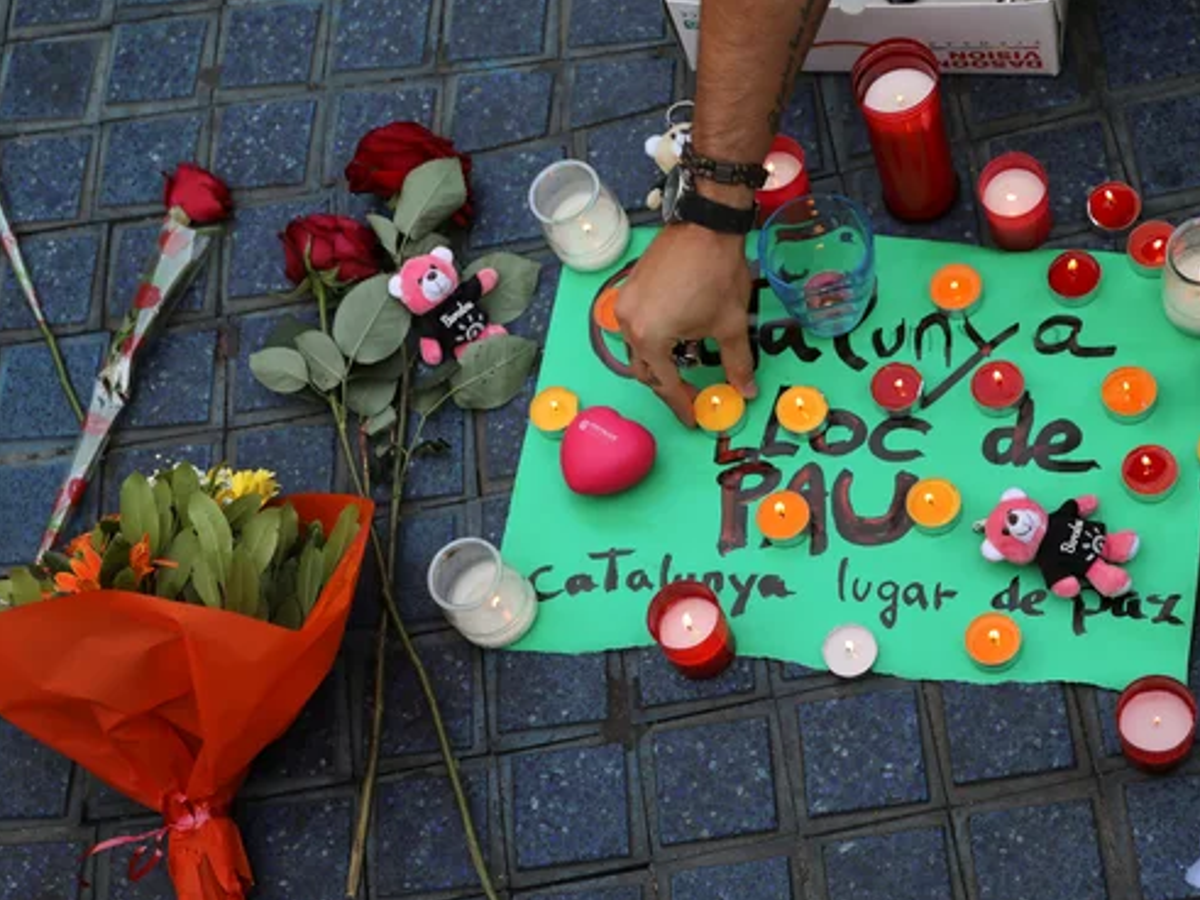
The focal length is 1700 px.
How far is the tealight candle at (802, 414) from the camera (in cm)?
217.0
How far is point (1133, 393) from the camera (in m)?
2.053
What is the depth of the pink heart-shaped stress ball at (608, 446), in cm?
214.3
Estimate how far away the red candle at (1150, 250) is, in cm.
213.7
